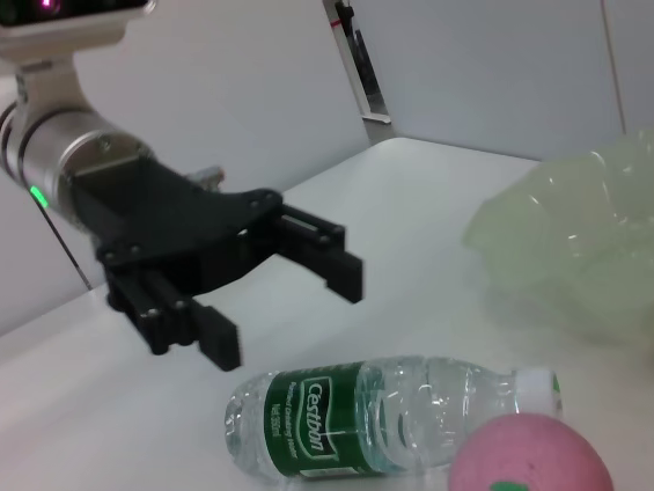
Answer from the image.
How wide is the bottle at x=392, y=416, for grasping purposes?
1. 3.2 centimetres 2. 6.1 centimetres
2. 6.1 centimetres
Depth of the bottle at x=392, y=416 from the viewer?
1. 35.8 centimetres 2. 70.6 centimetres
1. 35.8 centimetres
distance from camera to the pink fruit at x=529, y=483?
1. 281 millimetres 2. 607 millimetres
1. 281 millimetres
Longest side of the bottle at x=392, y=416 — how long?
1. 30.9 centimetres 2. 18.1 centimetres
2. 18.1 centimetres
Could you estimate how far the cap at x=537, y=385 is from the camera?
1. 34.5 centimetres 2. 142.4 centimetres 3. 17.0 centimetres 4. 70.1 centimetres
1. 34.5 centimetres
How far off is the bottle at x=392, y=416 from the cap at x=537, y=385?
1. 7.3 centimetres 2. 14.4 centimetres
1. 7.3 centimetres
